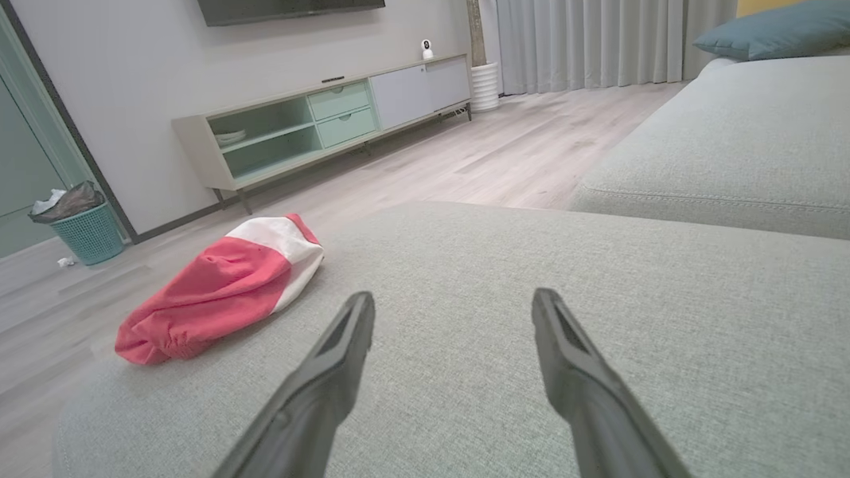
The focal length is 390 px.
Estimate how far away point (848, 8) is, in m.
1.136
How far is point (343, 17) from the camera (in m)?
2.517
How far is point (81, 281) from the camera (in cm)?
164.0
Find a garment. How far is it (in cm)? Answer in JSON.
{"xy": [224, 287], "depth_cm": 33.4}
